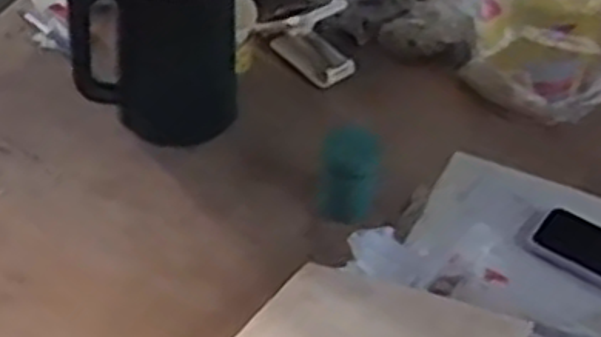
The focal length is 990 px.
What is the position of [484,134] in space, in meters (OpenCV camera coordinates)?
(0.224, -0.041, 1.227)

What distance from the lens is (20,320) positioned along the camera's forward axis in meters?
1.017

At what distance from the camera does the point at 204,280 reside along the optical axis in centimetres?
105.9

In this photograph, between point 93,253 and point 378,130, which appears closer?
point 93,253

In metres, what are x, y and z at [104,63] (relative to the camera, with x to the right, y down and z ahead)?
(-0.274, -0.146, 1.370)

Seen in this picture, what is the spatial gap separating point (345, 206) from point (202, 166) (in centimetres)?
20.5

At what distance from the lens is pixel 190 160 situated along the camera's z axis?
1.212 meters

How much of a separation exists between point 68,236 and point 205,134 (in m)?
0.223

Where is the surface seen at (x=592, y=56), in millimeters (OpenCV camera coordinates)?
(344, -133, 1191)

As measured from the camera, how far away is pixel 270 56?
135.4 cm

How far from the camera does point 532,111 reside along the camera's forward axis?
122.7cm

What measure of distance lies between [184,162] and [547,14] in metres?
0.465

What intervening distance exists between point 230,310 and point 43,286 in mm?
206

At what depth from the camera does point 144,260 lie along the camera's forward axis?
1081 millimetres

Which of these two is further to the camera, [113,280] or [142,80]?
[142,80]

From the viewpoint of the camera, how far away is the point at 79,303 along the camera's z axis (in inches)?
40.86

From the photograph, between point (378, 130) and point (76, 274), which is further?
point (378, 130)

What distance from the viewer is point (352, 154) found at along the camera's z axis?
110.5cm

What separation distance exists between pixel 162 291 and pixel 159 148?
0.232m

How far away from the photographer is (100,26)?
133.2 centimetres

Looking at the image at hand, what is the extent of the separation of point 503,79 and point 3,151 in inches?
24.10
